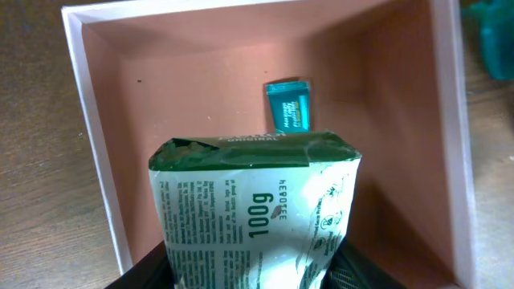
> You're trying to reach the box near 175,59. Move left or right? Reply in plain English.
To grasp the box near 175,59, the jaws have to slide left.
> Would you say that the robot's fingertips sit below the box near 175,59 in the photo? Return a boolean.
True.
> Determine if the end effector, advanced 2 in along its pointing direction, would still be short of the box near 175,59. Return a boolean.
true
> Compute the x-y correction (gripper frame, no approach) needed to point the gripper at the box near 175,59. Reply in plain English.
To line the gripper up with the box near 175,59 in its own frame, it should move 2.5 in to the left and 1.7 in up.
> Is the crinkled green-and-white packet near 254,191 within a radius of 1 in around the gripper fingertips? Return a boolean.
false
